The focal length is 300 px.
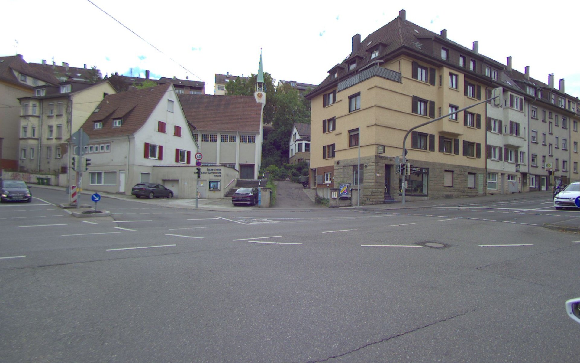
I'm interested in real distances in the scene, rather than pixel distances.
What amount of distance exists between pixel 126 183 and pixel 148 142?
5076 mm

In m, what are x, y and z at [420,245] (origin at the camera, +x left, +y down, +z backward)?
(-3.15, 1.46, -7.30)

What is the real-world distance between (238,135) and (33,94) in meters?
28.1

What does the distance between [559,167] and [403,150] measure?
36352 mm

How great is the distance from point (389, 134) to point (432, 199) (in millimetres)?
6103

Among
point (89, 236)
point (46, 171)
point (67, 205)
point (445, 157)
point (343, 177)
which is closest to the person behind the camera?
point (89, 236)

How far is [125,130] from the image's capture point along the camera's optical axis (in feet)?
103

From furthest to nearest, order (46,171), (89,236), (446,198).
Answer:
(46,171)
(446,198)
(89,236)

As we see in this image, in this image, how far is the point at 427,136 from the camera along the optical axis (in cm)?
2756

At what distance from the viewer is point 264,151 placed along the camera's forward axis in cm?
6410

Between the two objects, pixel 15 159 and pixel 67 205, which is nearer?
pixel 67 205

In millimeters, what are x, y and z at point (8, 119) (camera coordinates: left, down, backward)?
(41376, -8944, -43421)

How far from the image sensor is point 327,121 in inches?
1395

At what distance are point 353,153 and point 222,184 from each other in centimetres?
1396

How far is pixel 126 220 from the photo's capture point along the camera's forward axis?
1209cm

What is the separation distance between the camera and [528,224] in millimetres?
10515

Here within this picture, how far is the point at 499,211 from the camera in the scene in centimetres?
1444

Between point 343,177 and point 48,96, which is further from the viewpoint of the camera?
point 48,96

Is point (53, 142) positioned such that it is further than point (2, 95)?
No

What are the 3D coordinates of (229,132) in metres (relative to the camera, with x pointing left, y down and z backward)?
(10.43, -8.16, -49.05)

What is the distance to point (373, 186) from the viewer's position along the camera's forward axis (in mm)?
24000

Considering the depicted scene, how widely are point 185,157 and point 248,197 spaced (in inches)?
678

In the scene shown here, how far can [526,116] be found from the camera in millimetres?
37793
